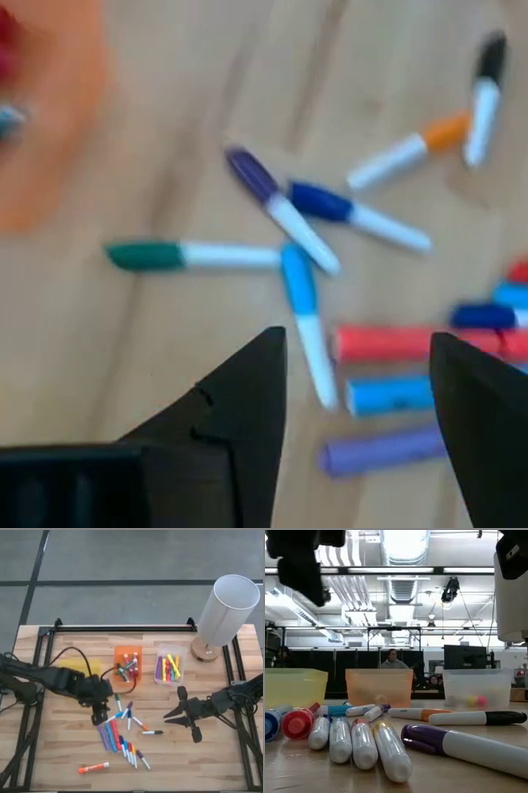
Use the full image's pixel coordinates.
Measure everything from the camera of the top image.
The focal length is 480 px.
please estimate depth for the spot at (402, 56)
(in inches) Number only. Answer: 11
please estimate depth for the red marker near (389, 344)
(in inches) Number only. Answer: 10
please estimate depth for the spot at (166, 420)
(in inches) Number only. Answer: 3
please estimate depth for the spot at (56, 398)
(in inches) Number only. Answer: 10
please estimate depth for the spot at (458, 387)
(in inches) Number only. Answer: 3
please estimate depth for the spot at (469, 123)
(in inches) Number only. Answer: 11
